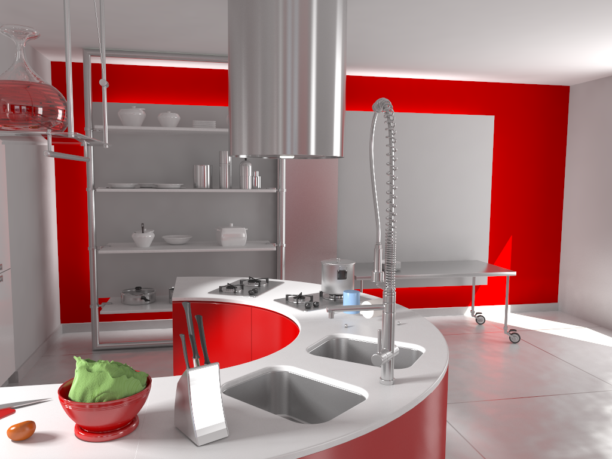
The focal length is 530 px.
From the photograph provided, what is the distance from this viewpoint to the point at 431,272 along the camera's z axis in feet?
15.9

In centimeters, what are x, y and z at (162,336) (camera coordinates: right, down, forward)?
(-138, 103, 510)

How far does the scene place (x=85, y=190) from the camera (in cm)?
512

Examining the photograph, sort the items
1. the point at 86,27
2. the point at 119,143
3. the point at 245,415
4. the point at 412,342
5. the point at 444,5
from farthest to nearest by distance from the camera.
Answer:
the point at 119,143 → the point at 86,27 → the point at 444,5 → the point at 412,342 → the point at 245,415

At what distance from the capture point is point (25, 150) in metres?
4.22

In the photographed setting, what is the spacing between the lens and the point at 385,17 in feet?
11.6

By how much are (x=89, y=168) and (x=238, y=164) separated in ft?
4.34

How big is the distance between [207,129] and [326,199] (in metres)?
1.40

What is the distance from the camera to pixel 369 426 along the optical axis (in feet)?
4.65

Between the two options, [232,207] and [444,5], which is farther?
[232,207]

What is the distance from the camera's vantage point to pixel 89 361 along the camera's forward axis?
4.43 feet

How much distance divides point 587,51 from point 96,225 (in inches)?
178

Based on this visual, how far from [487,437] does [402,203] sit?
8.97 ft

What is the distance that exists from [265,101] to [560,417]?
2748 mm

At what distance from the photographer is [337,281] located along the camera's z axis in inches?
111

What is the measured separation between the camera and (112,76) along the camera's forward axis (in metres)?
5.07

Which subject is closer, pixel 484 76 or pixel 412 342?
pixel 412 342

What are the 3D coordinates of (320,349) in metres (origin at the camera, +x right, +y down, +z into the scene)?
(0.06, 0.49, 2.16)

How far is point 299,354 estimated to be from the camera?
1.98 meters

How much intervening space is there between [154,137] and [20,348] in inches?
83.2

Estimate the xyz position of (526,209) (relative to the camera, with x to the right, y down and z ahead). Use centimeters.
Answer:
(252, -23, 607)

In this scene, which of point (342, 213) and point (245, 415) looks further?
point (342, 213)

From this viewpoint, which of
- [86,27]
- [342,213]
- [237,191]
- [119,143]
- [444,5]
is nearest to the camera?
[444,5]
